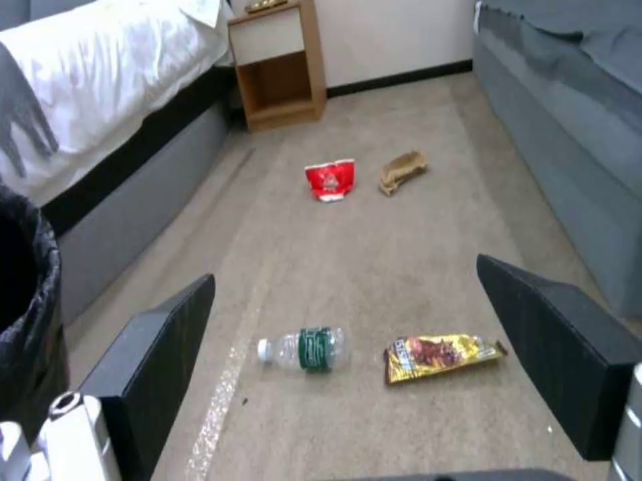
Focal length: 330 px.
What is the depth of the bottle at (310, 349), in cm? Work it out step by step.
True span ≈ 18.2 cm
Endpoints: (257, 349), (348, 349)
Apparent span = 348 - 257 = 91 px
Depth = focal length * true span / apparent span = 330 * 18.2 / 91 = 66.0 cm
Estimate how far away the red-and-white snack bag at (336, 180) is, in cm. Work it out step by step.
True span ≈ 14.8 cm
Endpoints: (310, 185), (354, 177)
Apparent span = sqrt((354 - 310)^2 + (185 - 177)^2) = 45 px
Depth = focal length * true span / apparent span = 330 * 14.8 / 45 = 108.5 cm
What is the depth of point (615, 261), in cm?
56.7
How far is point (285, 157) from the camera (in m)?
1.467
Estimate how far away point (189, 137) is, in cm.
140.0
